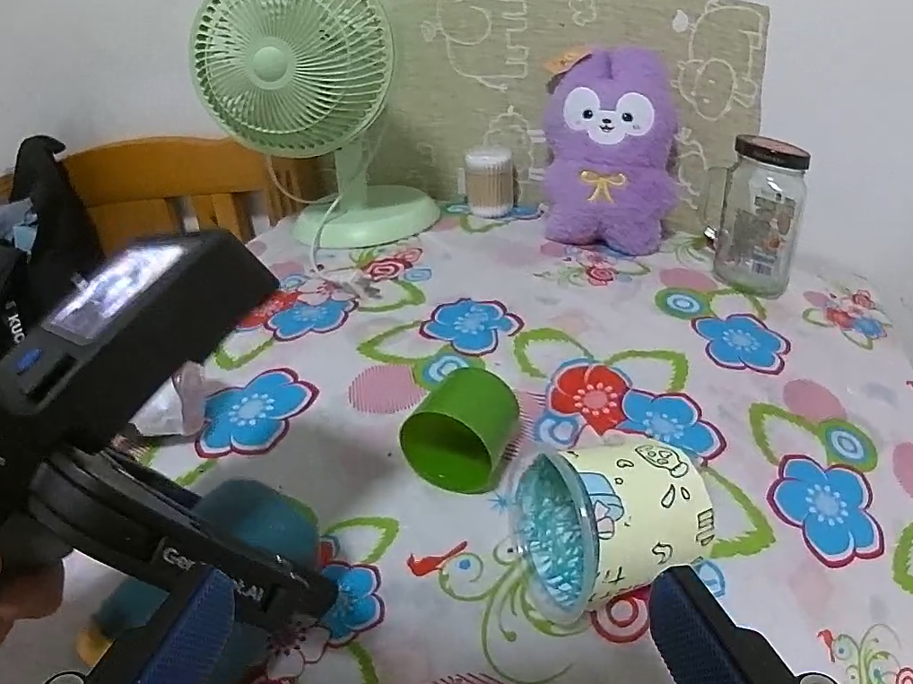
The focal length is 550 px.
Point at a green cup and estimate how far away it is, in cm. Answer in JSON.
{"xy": [446, 459], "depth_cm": 30.6}
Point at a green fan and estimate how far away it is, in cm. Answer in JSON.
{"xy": [291, 47], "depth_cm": 39.8}
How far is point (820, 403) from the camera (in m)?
0.327
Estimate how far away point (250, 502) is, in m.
0.218
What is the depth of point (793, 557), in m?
0.238
